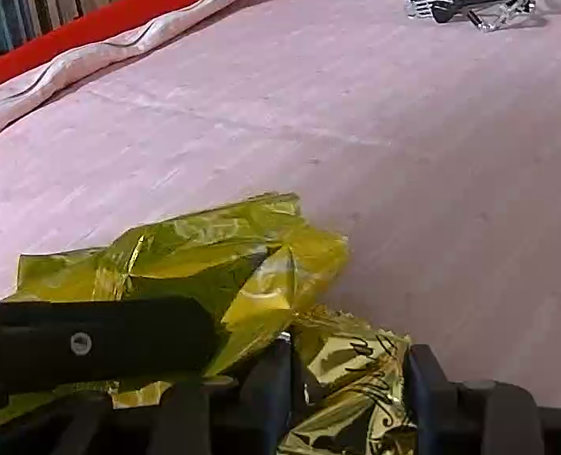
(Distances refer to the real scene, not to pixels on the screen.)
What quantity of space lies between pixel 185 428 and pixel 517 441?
4.5 centimetres

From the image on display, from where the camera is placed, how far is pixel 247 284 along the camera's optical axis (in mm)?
147

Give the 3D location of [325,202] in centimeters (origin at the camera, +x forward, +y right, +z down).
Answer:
(25.3, 1.9, -1.1)

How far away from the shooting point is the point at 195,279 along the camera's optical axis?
0.490 feet

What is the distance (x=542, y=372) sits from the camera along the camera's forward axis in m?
0.15

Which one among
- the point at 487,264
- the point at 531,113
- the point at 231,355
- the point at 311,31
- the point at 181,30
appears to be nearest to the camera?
the point at 231,355

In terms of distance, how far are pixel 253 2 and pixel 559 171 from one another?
44.8cm

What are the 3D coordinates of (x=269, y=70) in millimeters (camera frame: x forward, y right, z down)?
(409, -9, -110)

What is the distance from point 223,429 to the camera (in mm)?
89

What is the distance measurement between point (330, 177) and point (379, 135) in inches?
1.64

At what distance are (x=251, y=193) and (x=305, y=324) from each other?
0.14 m

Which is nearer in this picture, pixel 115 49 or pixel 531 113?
pixel 531 113

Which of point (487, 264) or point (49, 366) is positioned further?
point (487, 264)

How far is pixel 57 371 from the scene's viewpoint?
112 millimetres

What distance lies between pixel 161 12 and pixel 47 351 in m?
0.56

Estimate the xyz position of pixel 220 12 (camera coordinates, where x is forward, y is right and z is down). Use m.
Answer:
(0.595, -0.066, -0.225)

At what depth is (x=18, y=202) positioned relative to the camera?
336mm

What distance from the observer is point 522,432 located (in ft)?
0.24

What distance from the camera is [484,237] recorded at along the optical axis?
0.21 m

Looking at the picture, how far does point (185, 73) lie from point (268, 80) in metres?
0.09

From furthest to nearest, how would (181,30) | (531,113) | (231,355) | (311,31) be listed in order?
(181,30), (311,31), (531,113), (231,355)

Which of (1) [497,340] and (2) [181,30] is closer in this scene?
(1) [497,340]

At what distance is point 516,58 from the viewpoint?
13.29 inches
